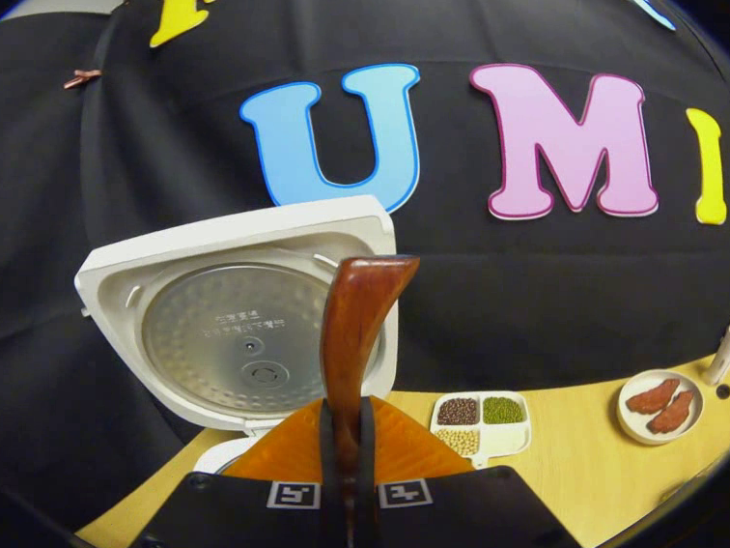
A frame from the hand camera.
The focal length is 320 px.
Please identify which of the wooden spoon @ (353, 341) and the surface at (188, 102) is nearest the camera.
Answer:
The wooden spoon @ (353, 341).
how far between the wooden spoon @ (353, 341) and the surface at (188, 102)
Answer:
0.58 m.
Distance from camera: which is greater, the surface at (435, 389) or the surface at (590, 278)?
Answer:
The surface at (435, 389).
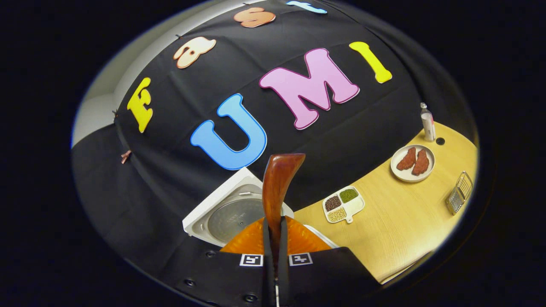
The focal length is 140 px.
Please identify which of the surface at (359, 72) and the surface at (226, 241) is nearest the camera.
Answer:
The surface at (226, 241).
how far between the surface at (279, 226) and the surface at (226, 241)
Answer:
0.27 m.
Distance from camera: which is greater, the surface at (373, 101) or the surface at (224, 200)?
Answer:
The surface at (373, 101).
